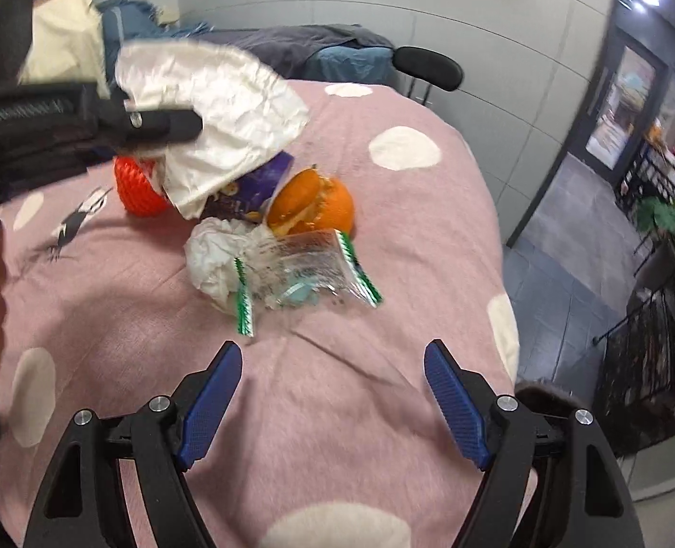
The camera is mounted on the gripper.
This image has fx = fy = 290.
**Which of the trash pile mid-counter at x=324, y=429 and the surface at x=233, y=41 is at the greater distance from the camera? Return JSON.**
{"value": "surface at x=233, y=41"}

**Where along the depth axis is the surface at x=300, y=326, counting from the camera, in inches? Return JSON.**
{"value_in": 6.2}

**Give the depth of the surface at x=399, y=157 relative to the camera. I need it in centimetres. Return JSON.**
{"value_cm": 24.9}

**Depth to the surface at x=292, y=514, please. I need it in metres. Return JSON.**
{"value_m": 0.084}

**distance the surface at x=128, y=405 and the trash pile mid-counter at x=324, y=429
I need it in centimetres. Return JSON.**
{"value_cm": 9.9}

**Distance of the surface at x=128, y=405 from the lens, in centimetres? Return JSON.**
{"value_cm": 10.9}

